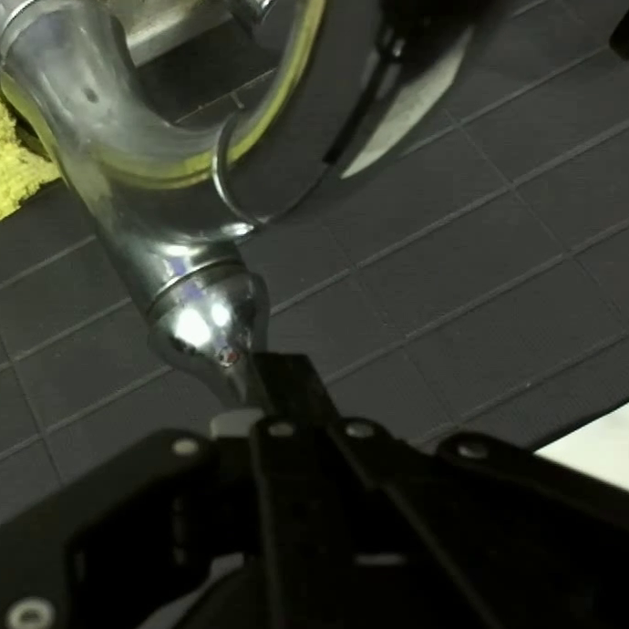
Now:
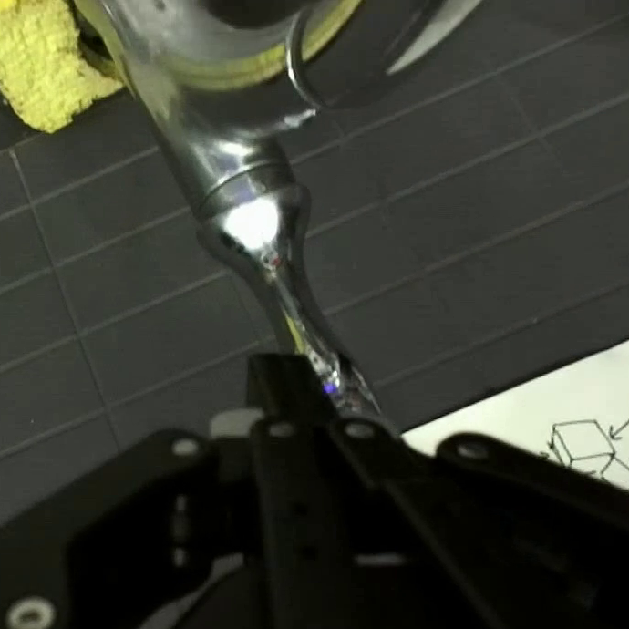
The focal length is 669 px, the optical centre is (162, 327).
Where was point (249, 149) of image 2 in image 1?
[194, 250]
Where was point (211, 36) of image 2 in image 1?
[145, 129]
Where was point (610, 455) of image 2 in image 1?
hidden
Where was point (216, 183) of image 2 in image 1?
[162, 287]
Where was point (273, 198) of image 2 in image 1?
[224, 292]
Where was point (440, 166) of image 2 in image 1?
[411, 225]
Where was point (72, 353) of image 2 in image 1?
[37, 454]
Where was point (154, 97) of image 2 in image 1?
[90, 194]
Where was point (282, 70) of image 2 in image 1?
[215, 176]
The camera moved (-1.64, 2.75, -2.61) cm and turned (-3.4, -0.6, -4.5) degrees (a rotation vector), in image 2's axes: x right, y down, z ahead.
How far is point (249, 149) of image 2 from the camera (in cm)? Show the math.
Same point in image 1: (194, 250)
Lens distortion: small
Without the rotation = (194, 250) rotated by (3.4, 0.6, 4.5) degrees = (209, 212)
Disparity in y = 212 - 149 = 63 px
Pixels from centre = 212 - 327 = -115 px
Depth = (focal length * move down - pixels from centre * move ahead) / disparity = (669 * 2.75 - (-115) * (-2.61)) / 63 = (1839.75 - 300.15) / 63 = 1539.6 / 63 = 24.4 cm
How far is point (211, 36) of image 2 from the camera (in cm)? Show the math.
Same point in image 1: (145, 129)
Lens distortion: small
Without the rotation = (145, 129) rotated by (3.4, 0.6, 4.5) degrees = (169, 85)
Disparity in y = 85 - 36 = 49 px
Pixels from centre = 85 - 327 = -242 px
Depth = (focal length * move down - pixels from centre * move ahead) / disparity = (669 * 2.75 - (-242) * (-2.61)) / 49 = (1839.75 - 631.62) / 49 = 1208.13 / 49 = 24.7 cm
